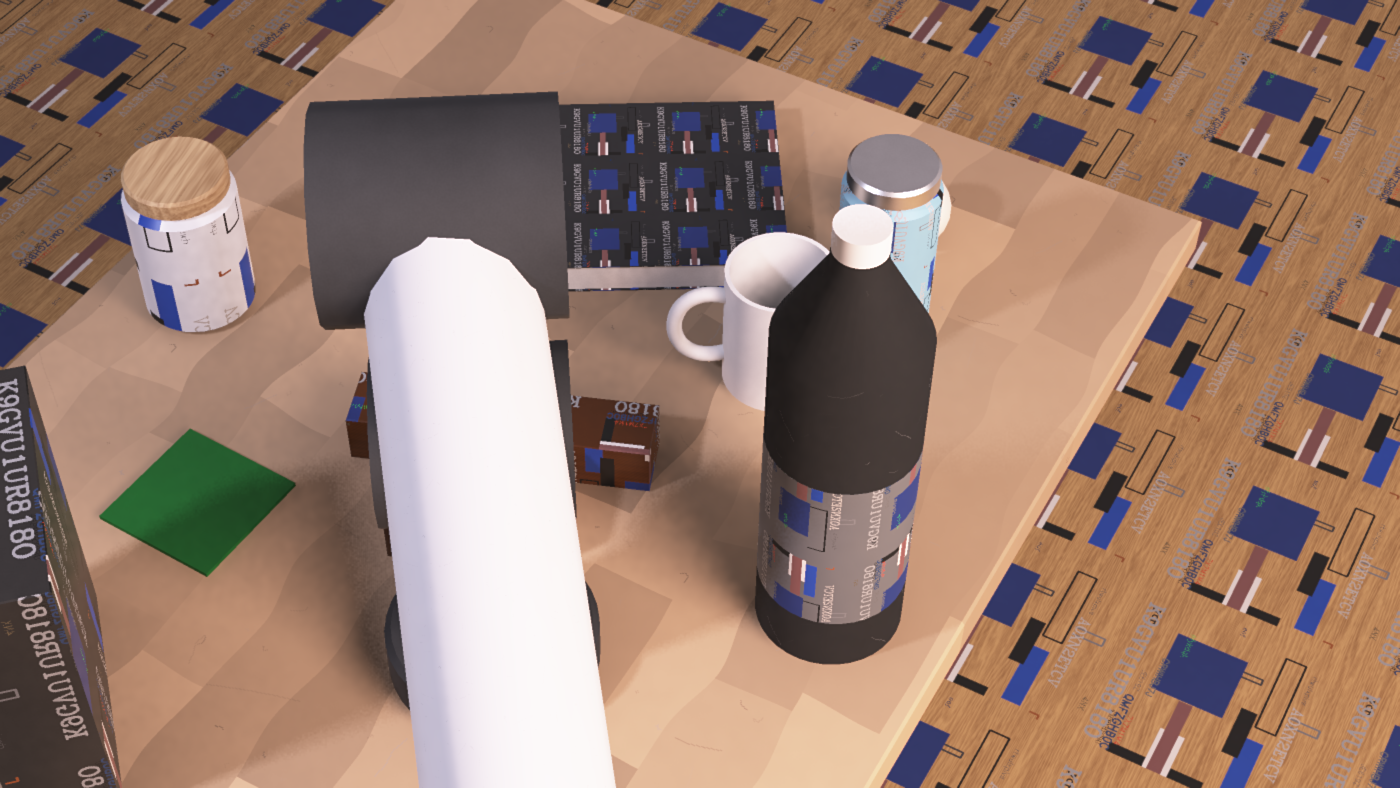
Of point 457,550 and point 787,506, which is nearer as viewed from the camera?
point 457,550

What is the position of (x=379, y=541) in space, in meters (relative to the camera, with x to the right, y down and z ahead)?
(-0.196, 0.090, 1.361)

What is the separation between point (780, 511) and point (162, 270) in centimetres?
46.4

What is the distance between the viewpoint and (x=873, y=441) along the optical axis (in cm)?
115.9

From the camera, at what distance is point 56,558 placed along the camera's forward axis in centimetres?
113.6

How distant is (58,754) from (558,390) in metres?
0.332

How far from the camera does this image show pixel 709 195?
60.71 inches

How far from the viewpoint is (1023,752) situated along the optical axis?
7.407 feet

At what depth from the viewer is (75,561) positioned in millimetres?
1238

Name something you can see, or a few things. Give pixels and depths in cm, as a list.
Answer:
- tile (197,502): 137.6 cm

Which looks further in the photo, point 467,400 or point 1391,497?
point 1391,497

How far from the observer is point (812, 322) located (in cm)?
112.8

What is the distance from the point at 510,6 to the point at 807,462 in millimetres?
668

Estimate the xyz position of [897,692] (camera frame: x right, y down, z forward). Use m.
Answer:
(0.115, 0.173, 1.290)

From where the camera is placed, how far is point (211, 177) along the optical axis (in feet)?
4.623

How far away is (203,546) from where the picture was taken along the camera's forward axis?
135.3 cm

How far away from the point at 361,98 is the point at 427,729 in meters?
0.902

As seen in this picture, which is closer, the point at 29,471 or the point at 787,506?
the point at 29,471
